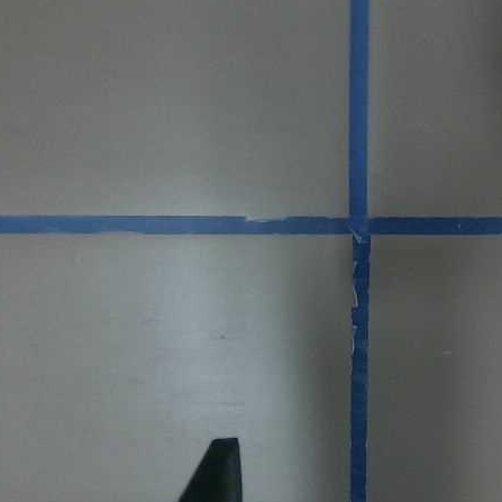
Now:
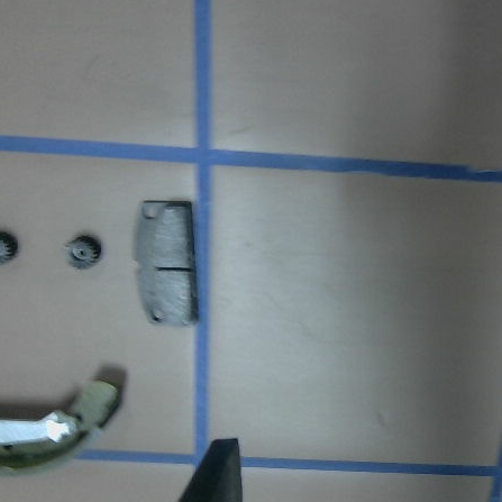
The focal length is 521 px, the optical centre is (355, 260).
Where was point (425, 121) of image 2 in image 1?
[286, 158]
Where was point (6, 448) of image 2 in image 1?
out of view
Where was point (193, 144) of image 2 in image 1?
out of view
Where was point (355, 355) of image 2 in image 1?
hidden
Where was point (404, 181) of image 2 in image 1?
[270, 239]
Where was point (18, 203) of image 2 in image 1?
out of view
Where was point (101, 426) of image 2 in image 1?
out of view
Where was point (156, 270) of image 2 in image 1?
out of view
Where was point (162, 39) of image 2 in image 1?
out of view
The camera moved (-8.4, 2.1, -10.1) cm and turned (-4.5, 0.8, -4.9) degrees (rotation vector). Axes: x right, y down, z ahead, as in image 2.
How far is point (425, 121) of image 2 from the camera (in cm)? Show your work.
Same point in image 1: (286, 158)
Lens distortion: small
Corrected for the turn = (286, 158) rotated by (4.5, -0.8, 4.9) degrees = (288, 109)
Disparity in x = 288 - 425 = -137 px
Pixels from centre = 288 - 355 = -67 px
Depth = (focal length × move right - pixels from centre × move ahead) / disparity = (521 × (-8.4) - (-67) × (-10.1)) / (-137) = (-4376.4 - 676.7) / (-137) = -5053.1 / (-137) = 36.9 cm
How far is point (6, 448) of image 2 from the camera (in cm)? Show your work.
Same point in image 1: out of view, so can't triangulate
Estimated depth ≈ 40.3 cm
